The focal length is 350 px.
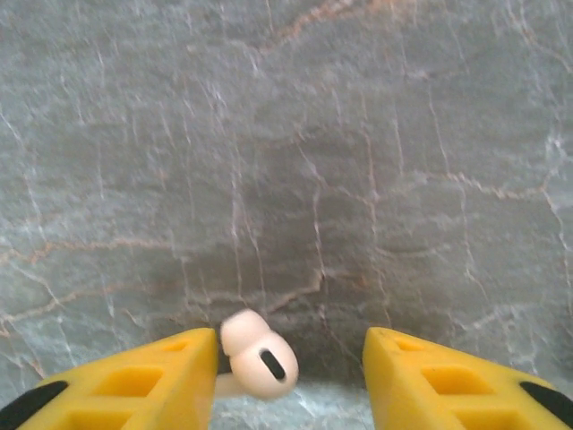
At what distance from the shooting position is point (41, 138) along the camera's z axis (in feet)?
0.307

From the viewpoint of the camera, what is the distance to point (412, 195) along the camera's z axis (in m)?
0.087

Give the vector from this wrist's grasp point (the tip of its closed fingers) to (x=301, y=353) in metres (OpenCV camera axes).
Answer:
(0.003, 0.003, 0.002)

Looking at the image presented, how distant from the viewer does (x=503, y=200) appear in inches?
3.34

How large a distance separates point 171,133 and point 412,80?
2.41 inches

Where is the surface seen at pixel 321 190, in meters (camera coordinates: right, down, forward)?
(0.008, -0.005, 0.089)

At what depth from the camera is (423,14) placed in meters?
0.081

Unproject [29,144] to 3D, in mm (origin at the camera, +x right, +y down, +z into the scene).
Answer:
(-71, -18, 94)

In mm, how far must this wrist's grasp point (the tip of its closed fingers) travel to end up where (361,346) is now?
19

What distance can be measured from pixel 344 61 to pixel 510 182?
0.163 ft

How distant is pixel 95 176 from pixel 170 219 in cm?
2.4

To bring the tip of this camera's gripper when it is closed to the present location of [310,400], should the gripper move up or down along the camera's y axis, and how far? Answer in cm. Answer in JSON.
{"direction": "down", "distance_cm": 1.8}

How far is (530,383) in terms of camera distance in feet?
0.207

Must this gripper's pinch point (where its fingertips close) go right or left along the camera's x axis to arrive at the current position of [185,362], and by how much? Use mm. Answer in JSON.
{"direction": "left", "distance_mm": 22}

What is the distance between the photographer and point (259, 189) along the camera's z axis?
9.0 cm

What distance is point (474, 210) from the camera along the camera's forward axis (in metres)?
0.086

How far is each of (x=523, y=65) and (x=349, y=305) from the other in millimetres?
71

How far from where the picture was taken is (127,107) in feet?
0.296

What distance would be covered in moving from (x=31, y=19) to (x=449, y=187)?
114 millimetres

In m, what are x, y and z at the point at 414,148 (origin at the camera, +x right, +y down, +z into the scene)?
(0.030, -0.016, 0.085)

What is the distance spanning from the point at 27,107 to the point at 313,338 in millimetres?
99

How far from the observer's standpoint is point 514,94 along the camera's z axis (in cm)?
8.1
